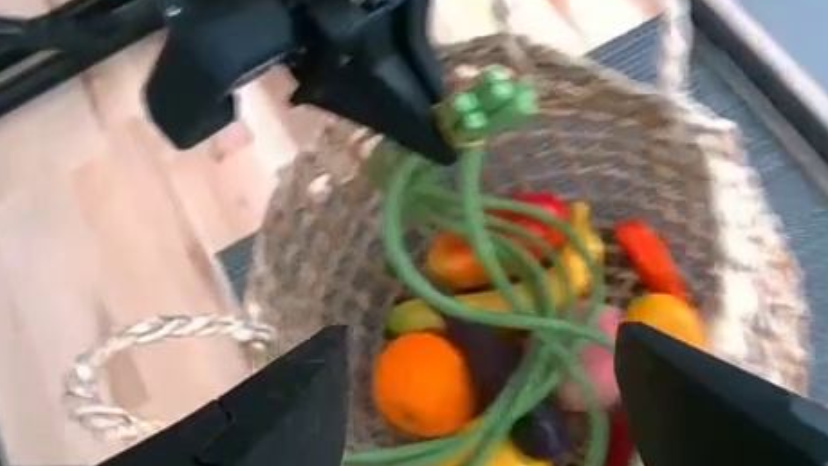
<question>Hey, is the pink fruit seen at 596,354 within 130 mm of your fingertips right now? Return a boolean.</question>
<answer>false</answer>
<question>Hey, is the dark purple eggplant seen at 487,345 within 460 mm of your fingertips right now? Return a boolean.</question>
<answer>true</answer>
